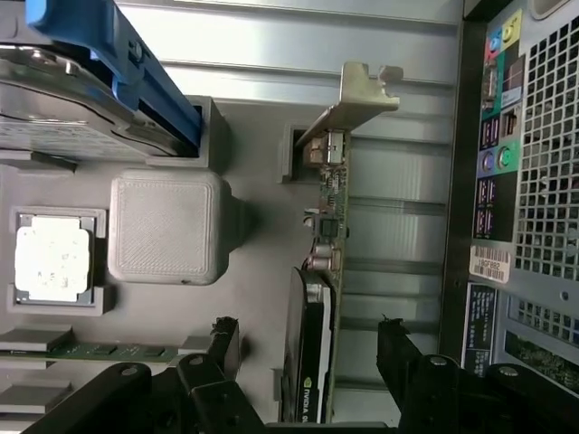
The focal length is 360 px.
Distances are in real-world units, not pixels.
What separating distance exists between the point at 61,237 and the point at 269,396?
6.38 inches

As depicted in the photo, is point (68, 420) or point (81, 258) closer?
point (68, 420)

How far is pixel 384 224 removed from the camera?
0.766 ft

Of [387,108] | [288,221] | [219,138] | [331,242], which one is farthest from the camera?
[288,221]

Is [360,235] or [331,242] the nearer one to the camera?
[331,242]

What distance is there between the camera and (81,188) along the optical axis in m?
0.223

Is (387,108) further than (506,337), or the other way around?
(506,337)

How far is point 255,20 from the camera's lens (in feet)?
0.757

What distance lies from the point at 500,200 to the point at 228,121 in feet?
0.547

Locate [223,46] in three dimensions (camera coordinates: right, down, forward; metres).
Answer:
(-0.042, -0.114, 0.231)

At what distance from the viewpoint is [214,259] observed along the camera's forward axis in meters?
0.088

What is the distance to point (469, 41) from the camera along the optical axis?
0.709ft

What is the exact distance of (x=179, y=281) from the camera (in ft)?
0.289

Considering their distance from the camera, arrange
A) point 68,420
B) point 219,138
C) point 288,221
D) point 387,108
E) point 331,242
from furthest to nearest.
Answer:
point 288,221
point 219,138
point 331,242
point 387,108
point 68,420

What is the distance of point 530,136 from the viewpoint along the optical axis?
0.176 metres

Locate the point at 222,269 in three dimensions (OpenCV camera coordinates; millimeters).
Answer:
(-17, 13, 93)

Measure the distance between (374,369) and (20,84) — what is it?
23.4cm

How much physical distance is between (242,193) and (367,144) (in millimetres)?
88

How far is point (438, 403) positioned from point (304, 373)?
0.080 meters

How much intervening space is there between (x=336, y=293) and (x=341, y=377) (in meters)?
0.111

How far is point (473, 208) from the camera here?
0.713 feet

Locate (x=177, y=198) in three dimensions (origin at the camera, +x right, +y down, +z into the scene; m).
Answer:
(-0.027, -0.006, 0.086)

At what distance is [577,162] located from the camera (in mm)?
144
